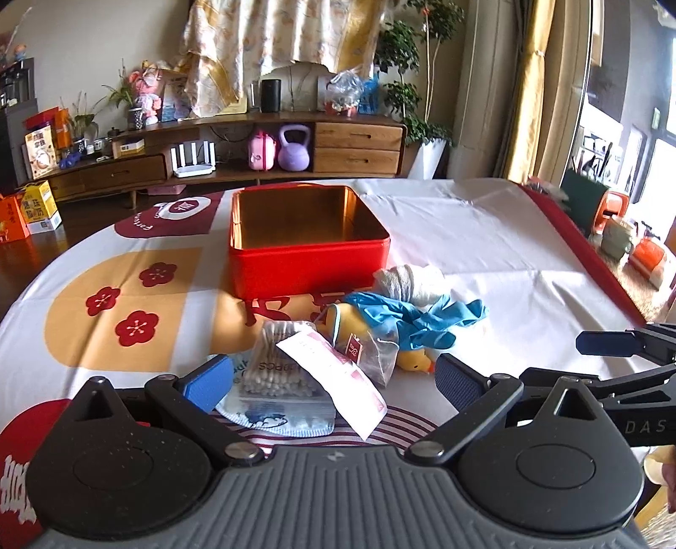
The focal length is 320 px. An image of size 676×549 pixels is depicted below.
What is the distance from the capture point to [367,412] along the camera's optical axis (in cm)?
22.5

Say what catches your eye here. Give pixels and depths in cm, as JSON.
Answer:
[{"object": "cotton swabs", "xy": [281, 359], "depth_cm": 24.0}]

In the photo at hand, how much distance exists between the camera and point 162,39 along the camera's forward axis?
1253mm

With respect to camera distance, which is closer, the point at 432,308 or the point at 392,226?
the point at 432,308

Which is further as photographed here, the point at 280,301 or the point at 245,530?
the point at 280,301

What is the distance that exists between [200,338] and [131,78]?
1978 mm

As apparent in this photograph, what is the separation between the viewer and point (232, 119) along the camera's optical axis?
148.0cm

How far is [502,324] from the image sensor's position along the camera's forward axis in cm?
33.7

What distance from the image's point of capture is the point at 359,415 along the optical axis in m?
0.218

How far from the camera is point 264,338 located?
0.864ft

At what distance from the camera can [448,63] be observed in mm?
1518

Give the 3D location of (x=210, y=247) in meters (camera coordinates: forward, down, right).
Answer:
(0.427, -0.048, -0.177)

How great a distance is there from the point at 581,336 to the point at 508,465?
222 mm

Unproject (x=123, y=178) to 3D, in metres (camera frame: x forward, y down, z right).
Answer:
(1.450, -0.590, -1.208)

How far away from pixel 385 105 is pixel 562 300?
176.9cm

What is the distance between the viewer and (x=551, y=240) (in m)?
0.507

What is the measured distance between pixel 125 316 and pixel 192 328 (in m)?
0.092
